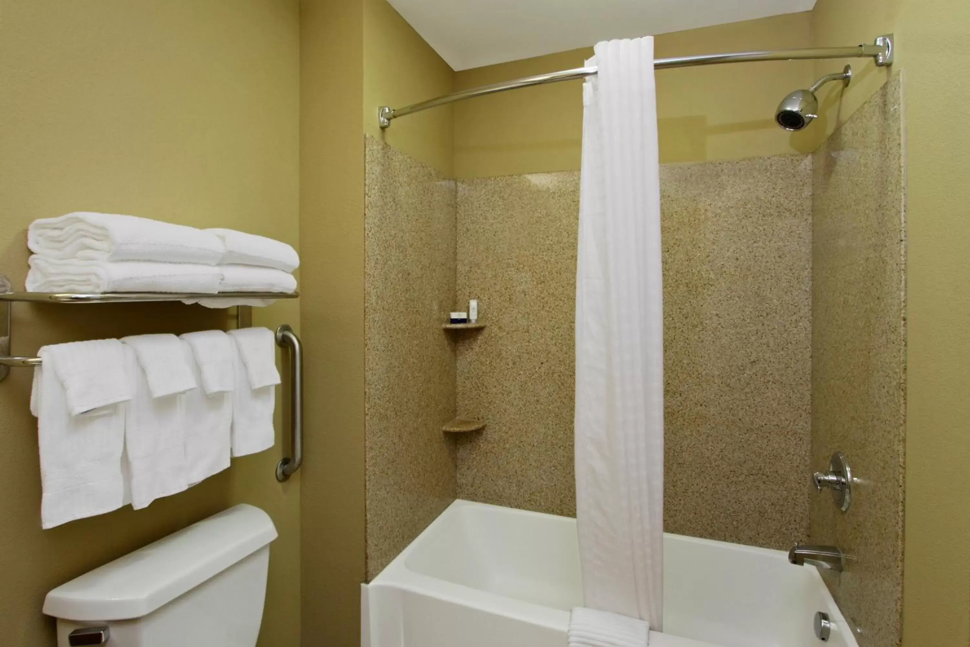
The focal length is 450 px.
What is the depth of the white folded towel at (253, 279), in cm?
115.3
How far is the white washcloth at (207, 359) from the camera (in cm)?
110.3
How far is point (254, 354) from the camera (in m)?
1.233
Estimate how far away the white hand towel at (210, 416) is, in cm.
109.3
